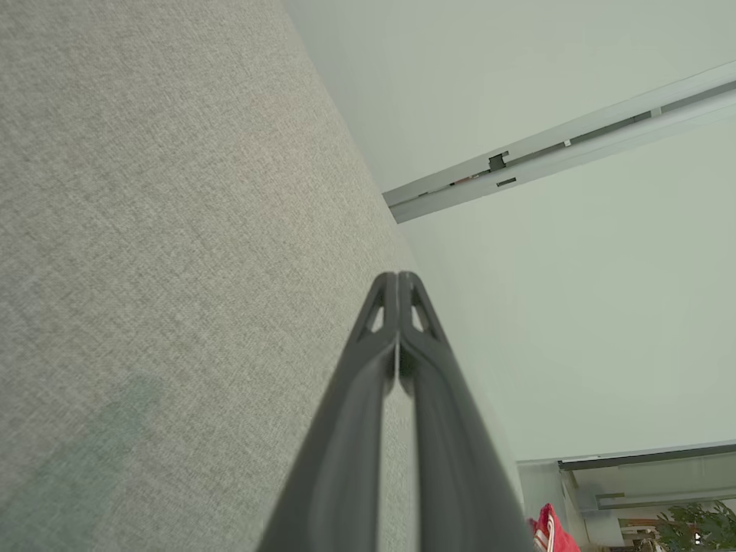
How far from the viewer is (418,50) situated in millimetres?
564

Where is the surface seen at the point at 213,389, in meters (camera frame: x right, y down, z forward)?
(-0.067, 0.049, 0.167)

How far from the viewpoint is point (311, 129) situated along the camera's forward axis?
301 mm

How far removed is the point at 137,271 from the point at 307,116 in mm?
202

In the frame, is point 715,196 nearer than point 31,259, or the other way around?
point 31,259

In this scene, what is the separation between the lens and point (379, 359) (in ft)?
0.236

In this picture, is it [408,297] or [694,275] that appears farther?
[694,275]

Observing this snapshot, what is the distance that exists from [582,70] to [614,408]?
0.775 metres

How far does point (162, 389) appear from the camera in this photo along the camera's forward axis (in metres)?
0.149

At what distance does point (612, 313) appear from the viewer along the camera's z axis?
0.740 meters

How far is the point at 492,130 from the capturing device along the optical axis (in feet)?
2.012

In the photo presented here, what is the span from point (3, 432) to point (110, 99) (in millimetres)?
130

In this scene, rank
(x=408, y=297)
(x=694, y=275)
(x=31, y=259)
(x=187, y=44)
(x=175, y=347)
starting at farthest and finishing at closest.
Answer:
1. (x=694, y=275)
2. (x=187, y=44)
3. (x=175, y=347)
4. (x=31, y=259)
5. (x=408, y=297)

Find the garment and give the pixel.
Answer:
(554, 533)

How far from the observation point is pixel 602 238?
66.6 cm

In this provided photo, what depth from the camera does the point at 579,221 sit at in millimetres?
668

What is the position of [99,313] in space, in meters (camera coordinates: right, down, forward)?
(-0.095, 0.013, 0.136)

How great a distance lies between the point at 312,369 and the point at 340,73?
547mm
